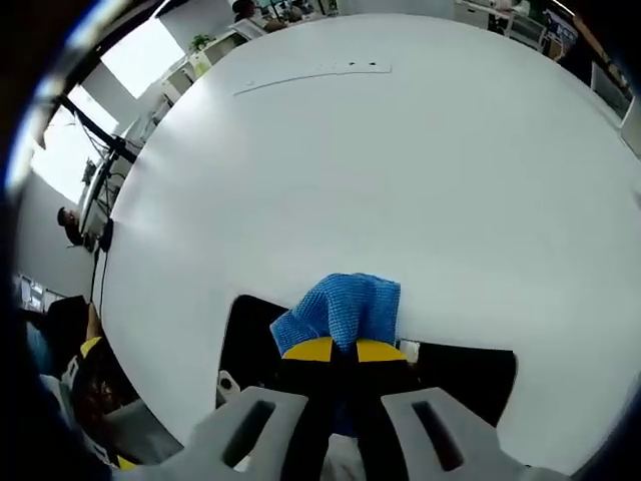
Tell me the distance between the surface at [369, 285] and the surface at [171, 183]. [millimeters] 341 mm
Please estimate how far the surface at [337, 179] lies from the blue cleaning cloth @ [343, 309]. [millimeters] 116 mm
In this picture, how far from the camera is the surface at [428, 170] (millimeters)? 161 mm
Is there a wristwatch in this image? no
